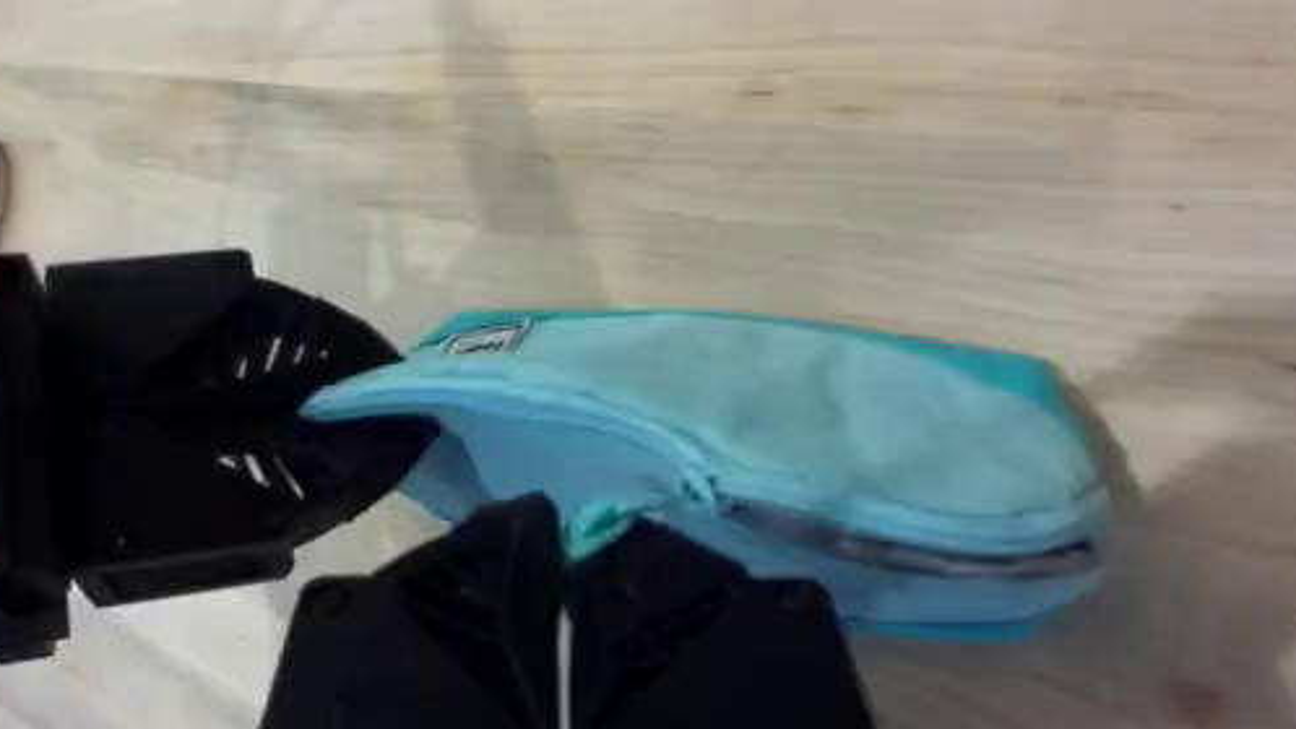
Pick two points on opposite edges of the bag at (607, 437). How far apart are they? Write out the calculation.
Actual span ≈ 19.9 cm
Endpoints: (321, 391), (1107, 518)
Span in the image = √((1107 - 321)² + (518 - 391)²) = 796 px
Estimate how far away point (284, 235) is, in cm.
42.3
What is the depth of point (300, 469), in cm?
26.0
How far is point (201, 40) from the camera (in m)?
0.456
